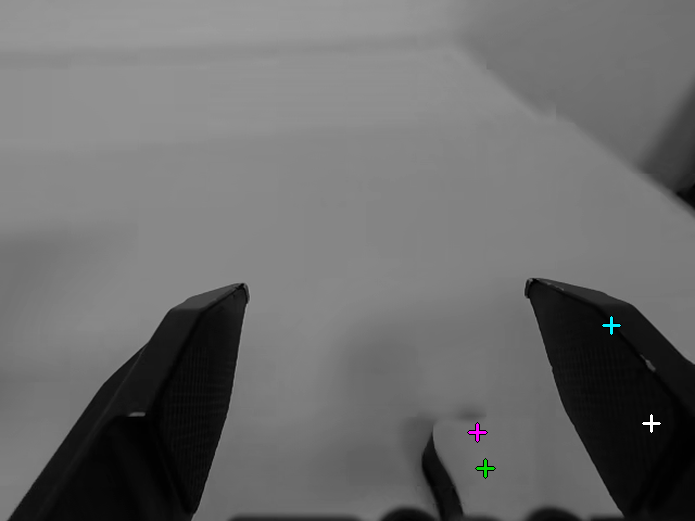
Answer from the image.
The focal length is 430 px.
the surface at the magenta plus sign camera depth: 14.5 cm
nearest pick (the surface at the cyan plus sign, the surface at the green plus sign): the surface at the cyan plus sign
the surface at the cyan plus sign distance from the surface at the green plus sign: 8.5 cm
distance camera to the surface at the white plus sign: 6.5 cm
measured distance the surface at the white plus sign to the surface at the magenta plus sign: 8.7 cm
